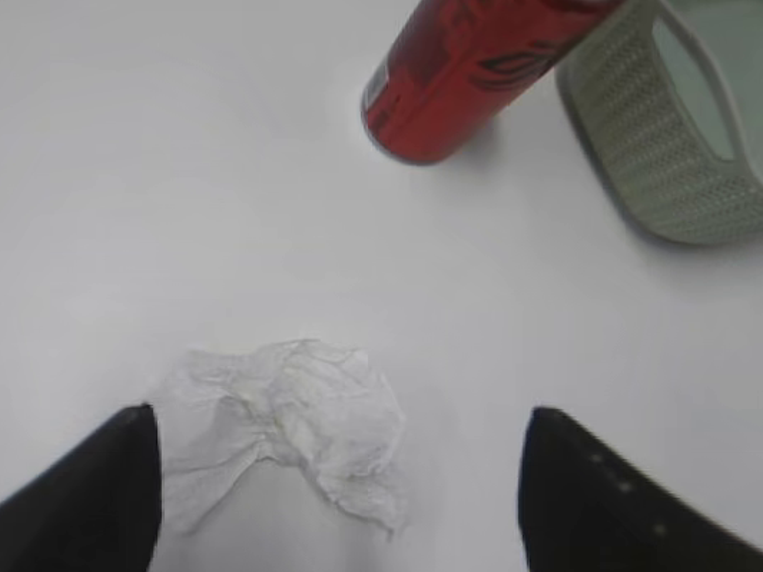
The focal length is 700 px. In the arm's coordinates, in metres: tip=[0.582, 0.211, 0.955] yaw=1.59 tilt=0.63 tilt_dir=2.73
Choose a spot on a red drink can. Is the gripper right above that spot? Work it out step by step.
Red drink can: at (501, 15)
Where the gripper would land: (207, 439)
Error right in the picture ≈ 0.074 m
Error up in the picture ≈ 0.137 m
Picture right, in the arm's axes = (cos(yaw), sin(yaw)) = (cos(1.59), sin(1.59)) = (-0.019, 1.000)
Picture up, in the arm's axes = (-sin(yaw), cos(yaw)) = (-1.000, -0.019)
Move = error right × picture right + error up × picture up = 0.074 × (-0.019, 1.000) + 0.137 × (-1.000, -0.019) = (-0.138, 0.071) m
New position = tip + move = (0.582, 0.211) + (-0.138, 0.071) = (0.444, 0.282) m
Length of the move = √((-0.138)² + 0.071²) = 0.155 m
Lined up (within 0.02 m)? 0.155 ≥ 0.02, so no
